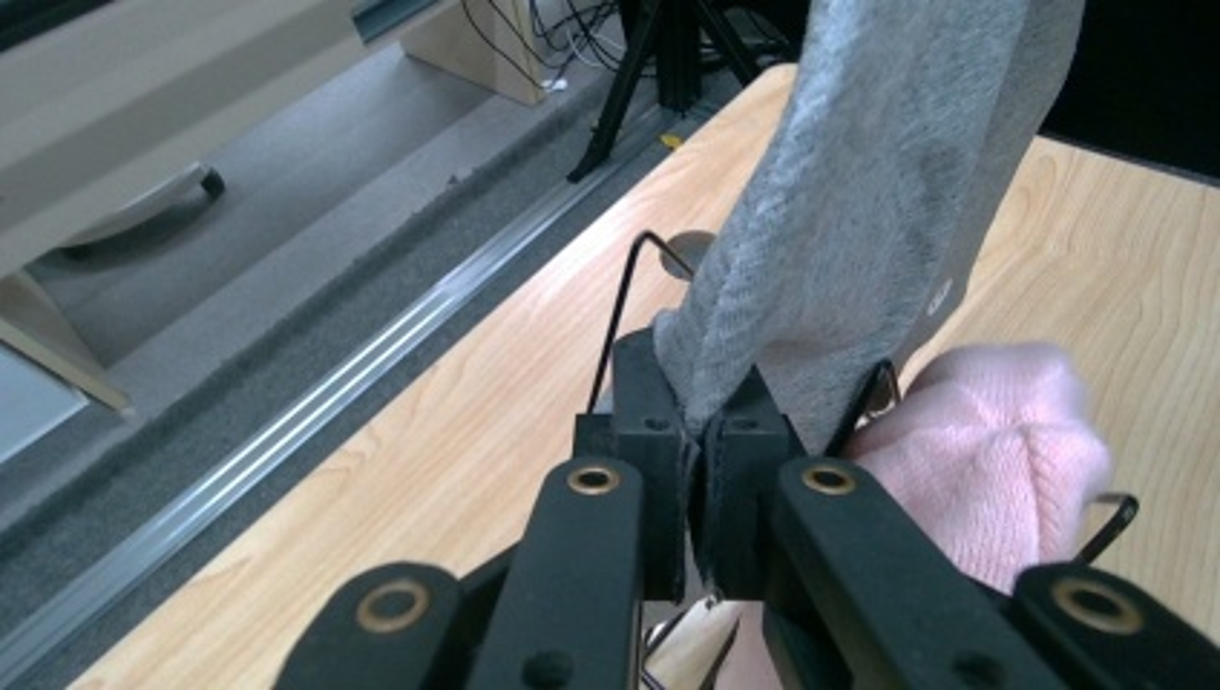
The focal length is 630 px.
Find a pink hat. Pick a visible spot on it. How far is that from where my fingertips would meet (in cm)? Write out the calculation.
Where the fingertips would meet: pixel (664, 386), depth ≈ 11.4 cm
Pink hat: pixel (994, 447), depth ≈ 14.3 cm
Forward = object depth − fingertip depth = 14.3 − 11.4 = 2.9 cm
Right of the fingertips ≈ 7.9 cm
Down from the fingertips ≈ 1.6 cm
Distance = √(forward² + right² + down²) = √(2.9² + 7.9² + 1.6²) = 8.6 cm
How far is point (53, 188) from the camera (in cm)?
96.8
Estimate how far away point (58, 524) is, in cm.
106.2
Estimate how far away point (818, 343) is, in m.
0.136
